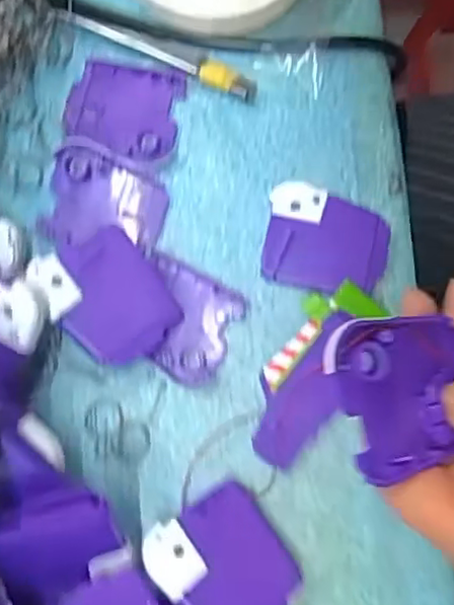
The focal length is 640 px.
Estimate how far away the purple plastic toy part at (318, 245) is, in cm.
32.4
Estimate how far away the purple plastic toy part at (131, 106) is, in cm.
33.3
